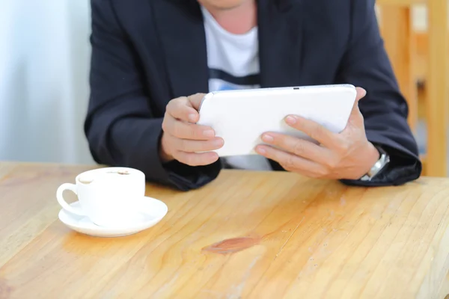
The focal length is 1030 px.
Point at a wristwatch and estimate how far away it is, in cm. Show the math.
Position in the image: (377, 165)
Endpoints: (366, 181), (386, 152)
Size in pixels = sqrt((386 - 366)^2 + (181 - 152)^2) = 35 px
Real size: about 5.0 cm
Depth = focal length * real size / size in pixels = 1030 * 5.0 / 35 = 147.1 cm
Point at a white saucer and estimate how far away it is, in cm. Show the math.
Position in the image: (142, 223)
Endpoints: (63, 223), (166, 213)
Size in pixels = sqrt((166 - 63)^2 + (223 - 213)^2) = 103 px
Real size: about 13.1 cm
Depth = focal length * real size / size in pixels = 1030 * 13.1 / 103 = 131.0 cm
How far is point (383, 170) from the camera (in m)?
1.455
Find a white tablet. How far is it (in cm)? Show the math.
Position in the image: (272, 113)
Endpoints: (199, 123), (355, 99)
Size in pixels = sqrt((355 - 199)^2 + (123 - 99)^2) = 158 px
Real size: about 20.1 cm
Depth = focal length * real size / size in pixels = 1030 * 20.1 / 158 = 131.0 cm
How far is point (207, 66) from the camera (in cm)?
162.9
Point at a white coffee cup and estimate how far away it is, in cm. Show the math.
Position in the image: (106, 195)
Endpoints: (57, 198), (144, 193)
Size in pixels = sqrt((144 - 57)^2 + (198 - 193)^2) = 87 px
Real size: about 10.9 cm
Depth = focal length * real size / size in pixels = 1030 * 10.9 / 87 = 129.0 cm
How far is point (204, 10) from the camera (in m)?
1.659
